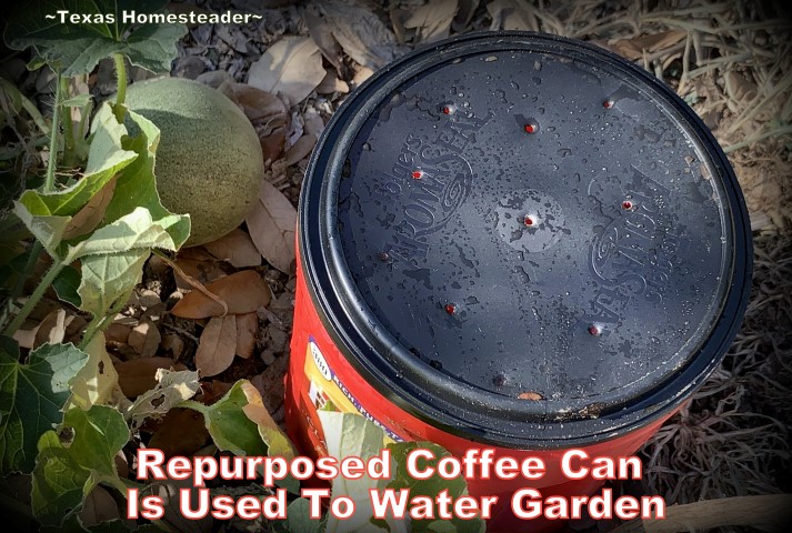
Any idea how wide the black plastic lid is? Tell me briefly.
Answer: About 0.156 metres across.
What's the length of the vector from the green melon @ column 201, row 153 to the black plastic lid @ column 527, row 239? Answer in a sentence.
Answer: I get 0.175 metres.
How far does the green melon extend at its longest? Tell me briefly.
Answer: 0.077 metres, roughly.
What would the dry brown leaf @ column 229, row 293 measure tip to tip? Tell me briefly.
Answer: Roughly 0.049 metres at its longest.
